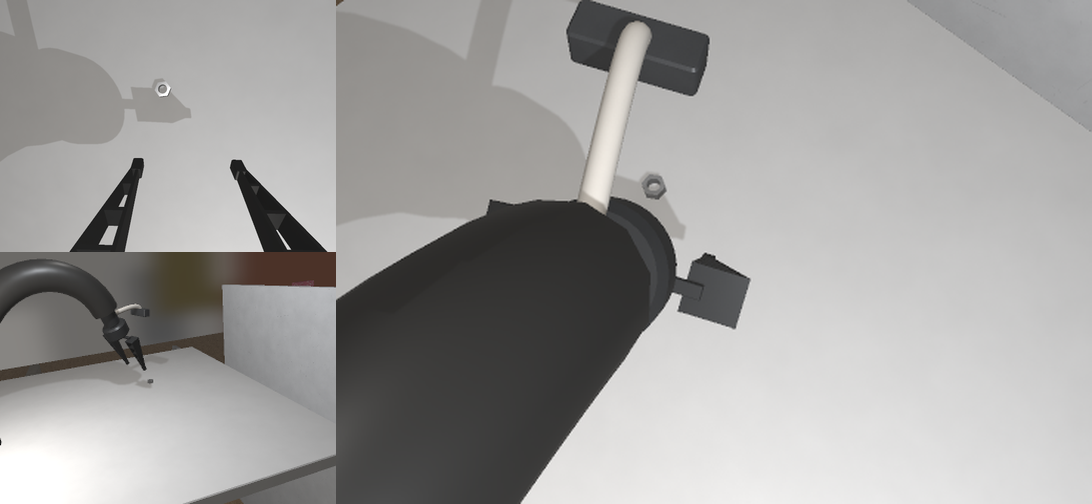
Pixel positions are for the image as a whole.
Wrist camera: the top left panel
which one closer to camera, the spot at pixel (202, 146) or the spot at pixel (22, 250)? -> spot at pixel (202, 146)
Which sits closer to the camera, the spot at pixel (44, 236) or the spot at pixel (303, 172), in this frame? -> spot at pixel (303, 172)
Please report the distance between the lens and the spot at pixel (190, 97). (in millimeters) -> 242
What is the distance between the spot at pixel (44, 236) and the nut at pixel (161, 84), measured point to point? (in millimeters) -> 307
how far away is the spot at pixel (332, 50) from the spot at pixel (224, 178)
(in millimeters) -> 220
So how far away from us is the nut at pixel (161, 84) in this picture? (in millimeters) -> 234
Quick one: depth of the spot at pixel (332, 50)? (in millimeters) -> 222
